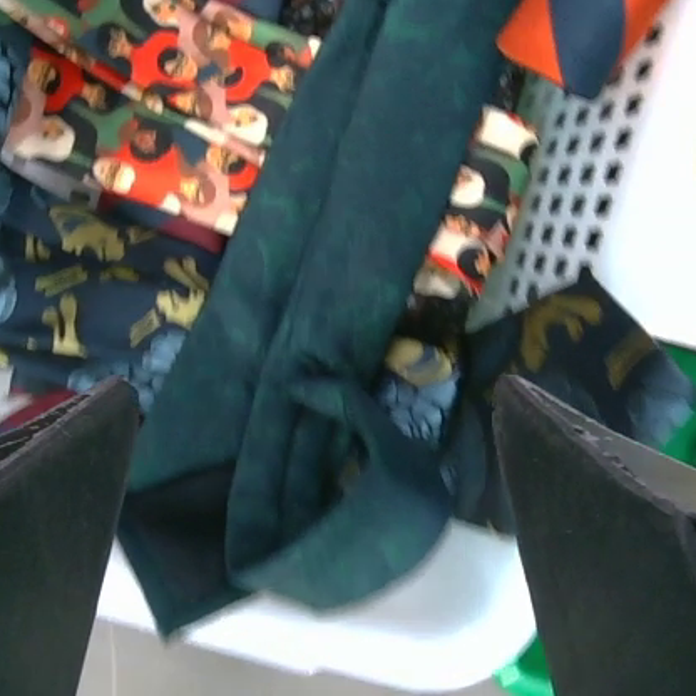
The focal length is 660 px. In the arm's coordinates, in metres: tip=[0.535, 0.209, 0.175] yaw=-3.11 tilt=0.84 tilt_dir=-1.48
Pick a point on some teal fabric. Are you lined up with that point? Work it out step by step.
Teal fabric: at (248, 499)
Going straight down, the gripper lands at: (334, 348)
Offset right in the image ≈ -0.028 m
Offset up in the image ≈ -0.049 m
Image right, in the arm's axes = (cos(yaw), sin(yaw)) = (cos(-3.11), sin(-3.11)) = (-1.000, -0.032)
Image up, in the arm's axes = (-sin(yaw), cos(yaw)) = (0.032, -1.000)
Move = offset right · image right + offset up · image up = -0.028 · (-1.000, -0.032) + (-0.049) · (0.032, -1.000) = (0.026, 0.050) m
Goal = tip + move = (0.535, 0.209) + (0.026, 0.050) = (0.561, 0.259) m
Distance to move = √(0.026² + 0.050²) = 0.056 m
Lined up (within 0.02 m)? 0.056 ≥ 0.02, so no
